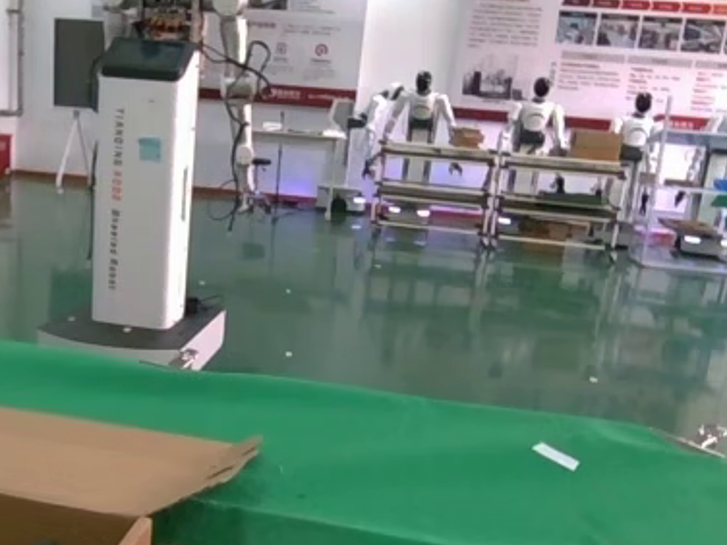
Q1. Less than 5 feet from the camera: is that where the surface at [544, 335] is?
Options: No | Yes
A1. No

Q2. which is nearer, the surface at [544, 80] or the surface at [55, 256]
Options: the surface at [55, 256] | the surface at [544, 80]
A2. the surface at [55, 256]

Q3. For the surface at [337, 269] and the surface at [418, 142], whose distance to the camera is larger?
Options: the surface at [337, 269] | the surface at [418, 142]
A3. the surface at [418, 142]

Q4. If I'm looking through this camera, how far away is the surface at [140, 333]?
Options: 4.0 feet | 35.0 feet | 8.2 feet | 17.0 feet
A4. 8.2 feet

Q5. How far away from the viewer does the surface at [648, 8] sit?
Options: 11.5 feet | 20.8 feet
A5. 20.8 feet

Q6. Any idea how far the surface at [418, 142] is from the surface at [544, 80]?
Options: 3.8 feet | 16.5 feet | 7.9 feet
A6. 3.8 feet

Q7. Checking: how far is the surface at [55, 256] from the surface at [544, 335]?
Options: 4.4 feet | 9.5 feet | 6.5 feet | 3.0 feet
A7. 9.5 feet

